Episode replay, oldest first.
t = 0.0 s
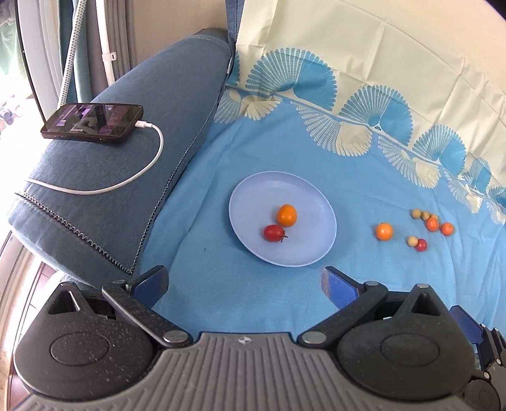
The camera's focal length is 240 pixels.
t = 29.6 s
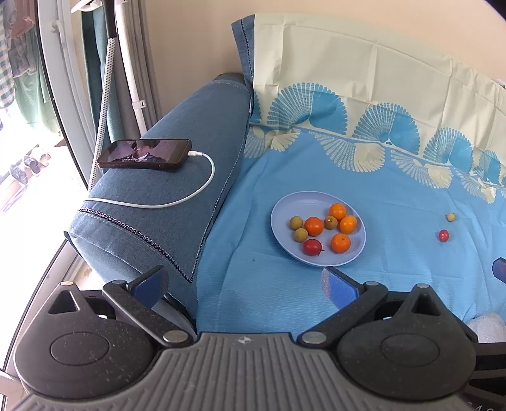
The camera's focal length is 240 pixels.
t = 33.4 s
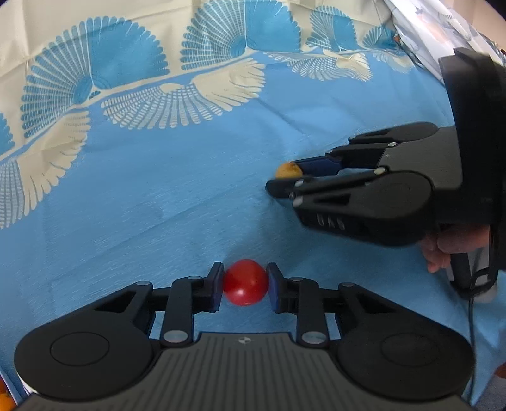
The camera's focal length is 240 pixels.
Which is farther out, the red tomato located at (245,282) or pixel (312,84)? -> The more distant is pixel (312,84).
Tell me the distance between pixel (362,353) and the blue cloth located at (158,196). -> Around 19.7 centimetres, point to point.
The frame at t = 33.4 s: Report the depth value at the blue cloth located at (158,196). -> The camera is 20.3 centimetres from the blue cloth located at (158,196).
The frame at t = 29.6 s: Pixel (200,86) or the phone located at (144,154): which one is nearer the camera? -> The phone located at (144,154) is closer.
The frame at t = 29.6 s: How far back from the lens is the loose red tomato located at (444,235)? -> Depth: 41.4 centimetres.
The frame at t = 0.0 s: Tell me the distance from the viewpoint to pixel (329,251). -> Somewhere near 39.6 centimetres.
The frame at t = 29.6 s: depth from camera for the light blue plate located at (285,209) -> I'd estimate 47.9 centimetres.
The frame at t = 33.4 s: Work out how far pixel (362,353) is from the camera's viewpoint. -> Roughly 4.9 centimetres from the viewpoint.
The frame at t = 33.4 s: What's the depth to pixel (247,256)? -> Close to 17.1 centimetres.
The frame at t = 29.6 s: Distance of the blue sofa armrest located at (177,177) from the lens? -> The blue sofa armrest located at (177,177) sits about 33.9 centimetres away.
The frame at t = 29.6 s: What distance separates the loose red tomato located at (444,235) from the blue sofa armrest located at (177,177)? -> Approximately 58.9 centimetres.
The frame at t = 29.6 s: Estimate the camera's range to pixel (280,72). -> 61.7 centimetres or so.
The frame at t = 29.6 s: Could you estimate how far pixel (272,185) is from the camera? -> Estimated at 54.6 centimetres.
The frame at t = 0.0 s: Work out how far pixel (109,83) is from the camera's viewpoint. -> Its depth is about 60.4 centimetres.
